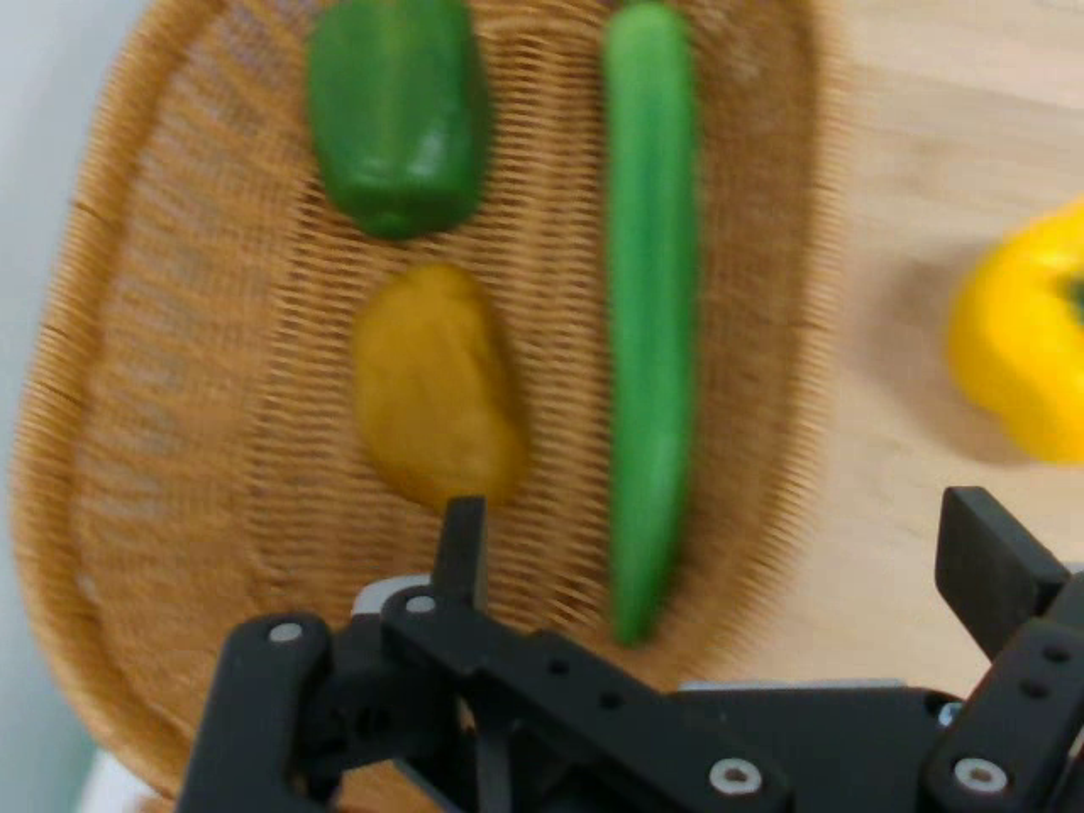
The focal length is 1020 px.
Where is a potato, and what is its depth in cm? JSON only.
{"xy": [437, 388], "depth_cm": 33.3}
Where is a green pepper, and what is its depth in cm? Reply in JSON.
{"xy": [395, 109], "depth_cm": 34.3}
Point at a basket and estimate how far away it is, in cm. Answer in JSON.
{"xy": [187, 424], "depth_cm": 37.1}
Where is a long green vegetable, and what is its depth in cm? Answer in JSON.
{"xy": [652, 305], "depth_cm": 34.6}
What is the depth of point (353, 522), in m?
0.376
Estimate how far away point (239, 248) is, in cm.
38.7
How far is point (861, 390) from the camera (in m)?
0.366
